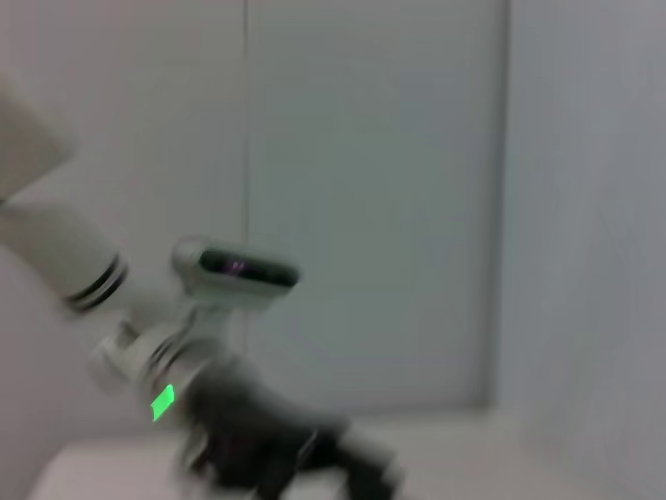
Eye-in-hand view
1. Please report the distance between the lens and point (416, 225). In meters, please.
0.87 metres or so.
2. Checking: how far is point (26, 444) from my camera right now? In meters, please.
It's about 0.73 metres away.
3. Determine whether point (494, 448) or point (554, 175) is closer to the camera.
I'd say point (554, 175).
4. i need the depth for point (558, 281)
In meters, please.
I'd estimate 0.73 metres.
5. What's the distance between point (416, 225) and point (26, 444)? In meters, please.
Best guess: 0.55 metres.
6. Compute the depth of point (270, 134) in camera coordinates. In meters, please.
It's roughly 0.80 metres from the lens.
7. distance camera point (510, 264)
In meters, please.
Maybe 0.83 metres.
